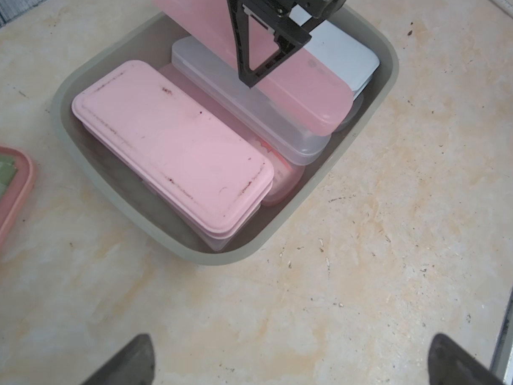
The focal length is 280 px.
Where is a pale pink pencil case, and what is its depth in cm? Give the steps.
Position in the image: (198, 165)
Edge pixels: (143, 179), (204, 108)
Apparent span = sqrt((204 - 143)^2 + (179 - 108)^2) = 94 px
Actual span ≈ 8.9 cm
Depth = focal length * actual span / apparent span = 280 * 8.9 / 94 = 26.5 cm
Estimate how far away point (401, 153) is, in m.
0.37
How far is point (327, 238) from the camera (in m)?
0.32
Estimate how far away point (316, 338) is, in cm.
27.8
